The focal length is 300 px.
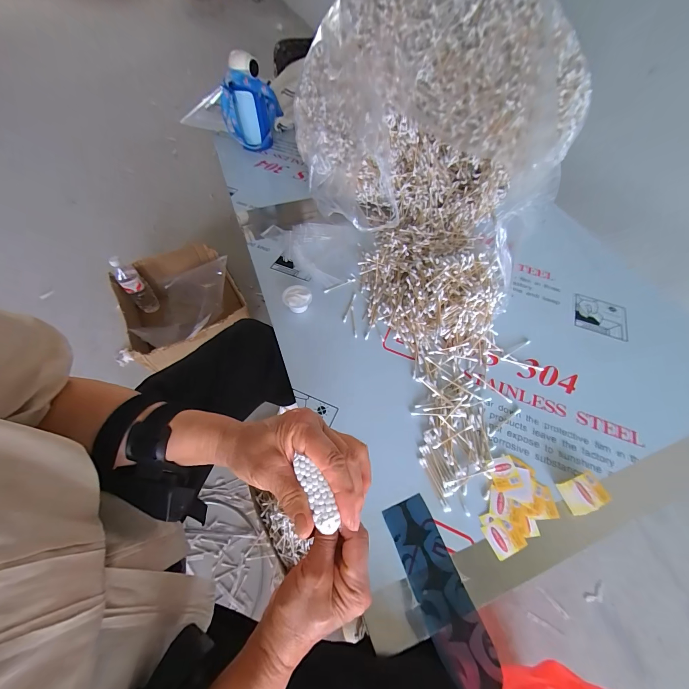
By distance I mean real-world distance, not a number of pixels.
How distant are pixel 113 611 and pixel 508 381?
554 mm

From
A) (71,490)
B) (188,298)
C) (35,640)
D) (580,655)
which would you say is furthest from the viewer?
(188,298)

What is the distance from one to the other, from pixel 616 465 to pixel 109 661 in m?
0.610

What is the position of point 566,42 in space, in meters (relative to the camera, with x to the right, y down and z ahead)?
(0.372, -0.506, 0.511)

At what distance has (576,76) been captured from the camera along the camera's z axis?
1.699 feet

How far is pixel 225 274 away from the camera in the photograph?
3.534ft

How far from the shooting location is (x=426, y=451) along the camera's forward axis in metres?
0.447

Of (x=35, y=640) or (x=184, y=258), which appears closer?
(x=35, y=640)

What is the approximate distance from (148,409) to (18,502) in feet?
0.352

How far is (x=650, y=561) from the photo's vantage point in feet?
2.462

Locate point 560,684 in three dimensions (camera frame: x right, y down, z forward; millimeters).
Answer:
(319, 503, 451)

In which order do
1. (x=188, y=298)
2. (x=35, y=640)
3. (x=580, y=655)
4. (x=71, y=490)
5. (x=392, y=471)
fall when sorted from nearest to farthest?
1. (x=35, y=640)
2. (x=71, y=490)
3. (x=392, y=471)
4. (x=580, y=655)
5. (x=188, y=298)

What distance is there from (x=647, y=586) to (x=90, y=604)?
1117mm

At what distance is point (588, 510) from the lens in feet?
1.309

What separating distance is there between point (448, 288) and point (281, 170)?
62.3 centimetres

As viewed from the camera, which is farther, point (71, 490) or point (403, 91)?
point (403, 91)

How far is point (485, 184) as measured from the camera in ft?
2.016

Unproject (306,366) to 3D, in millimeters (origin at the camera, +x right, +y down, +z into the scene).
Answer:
(-69, 40, 556)

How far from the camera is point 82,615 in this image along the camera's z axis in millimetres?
184

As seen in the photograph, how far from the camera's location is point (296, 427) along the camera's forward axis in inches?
9.38

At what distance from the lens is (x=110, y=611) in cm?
23.1

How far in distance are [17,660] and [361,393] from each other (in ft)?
1.373

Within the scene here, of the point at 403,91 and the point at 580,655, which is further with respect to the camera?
the point at 580,655
